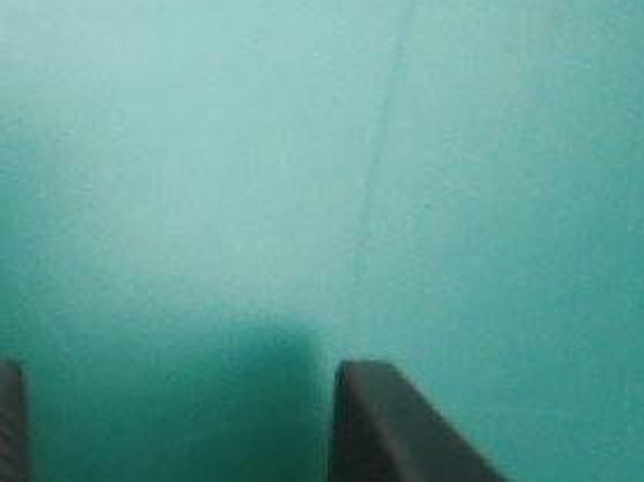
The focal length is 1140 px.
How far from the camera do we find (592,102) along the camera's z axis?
13.4 cm

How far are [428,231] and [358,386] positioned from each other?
2.5cm

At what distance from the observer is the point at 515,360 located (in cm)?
13.5

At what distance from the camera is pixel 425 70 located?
12.8 cm

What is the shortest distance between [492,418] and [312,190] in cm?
3.3

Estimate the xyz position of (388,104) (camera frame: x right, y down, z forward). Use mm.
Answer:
(7, -15, 126)

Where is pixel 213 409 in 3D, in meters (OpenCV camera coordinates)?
(-0.012, 0.018, 0.123)

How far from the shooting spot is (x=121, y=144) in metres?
0.117

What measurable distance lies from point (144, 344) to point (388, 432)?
0.031 m

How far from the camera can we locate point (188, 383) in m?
0.122

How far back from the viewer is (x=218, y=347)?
12.2 cm

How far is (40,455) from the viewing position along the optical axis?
0.117 m

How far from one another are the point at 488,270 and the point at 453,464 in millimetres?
38

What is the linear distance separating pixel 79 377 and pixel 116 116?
27 millimetres

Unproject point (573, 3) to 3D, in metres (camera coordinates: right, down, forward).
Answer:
(0.028, -0.027, 0.133)

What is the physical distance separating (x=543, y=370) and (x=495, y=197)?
2.0 centimetres

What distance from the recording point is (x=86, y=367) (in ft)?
0.387

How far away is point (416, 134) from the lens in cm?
12.8
